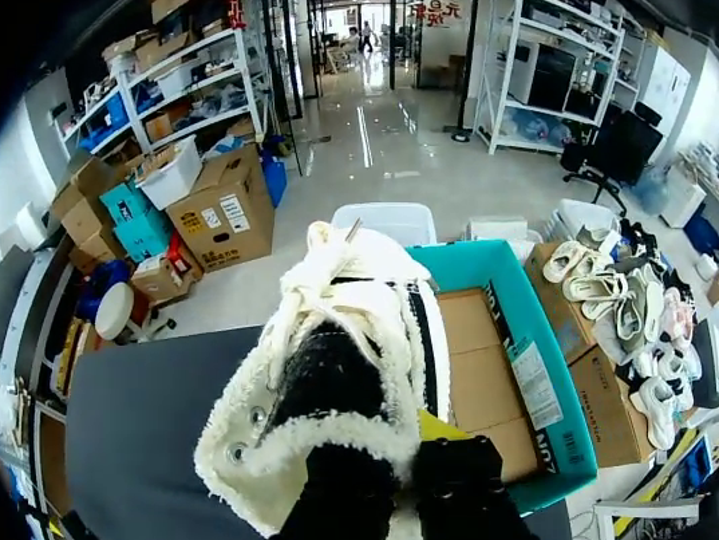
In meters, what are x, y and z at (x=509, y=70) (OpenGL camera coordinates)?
(1.118, 1.698, -1.636)

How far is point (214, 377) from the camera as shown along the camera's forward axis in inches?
17.01

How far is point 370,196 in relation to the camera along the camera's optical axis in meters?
1.98

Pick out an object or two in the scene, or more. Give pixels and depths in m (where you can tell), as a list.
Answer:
- shoe (343, 377)
- shoebox (563, 429): 0.225 m

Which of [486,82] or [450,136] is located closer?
[486,82]

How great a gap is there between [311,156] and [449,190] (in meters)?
1.33

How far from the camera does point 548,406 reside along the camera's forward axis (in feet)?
0.85

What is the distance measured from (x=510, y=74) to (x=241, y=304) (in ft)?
9.16

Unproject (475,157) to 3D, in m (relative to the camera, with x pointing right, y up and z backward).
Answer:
(1.019, 1.059, -2.275)

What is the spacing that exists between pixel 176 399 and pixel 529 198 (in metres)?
2.35

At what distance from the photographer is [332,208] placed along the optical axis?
1.93 meters

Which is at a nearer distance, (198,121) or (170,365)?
(170,365)

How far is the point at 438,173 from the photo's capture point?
2119 millimetres

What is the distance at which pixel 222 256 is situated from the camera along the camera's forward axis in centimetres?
159.8

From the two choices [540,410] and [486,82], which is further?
[486,82]

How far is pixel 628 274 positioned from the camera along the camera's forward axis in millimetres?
622

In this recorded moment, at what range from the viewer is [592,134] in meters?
1.96

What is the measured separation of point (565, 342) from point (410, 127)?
8.914ft
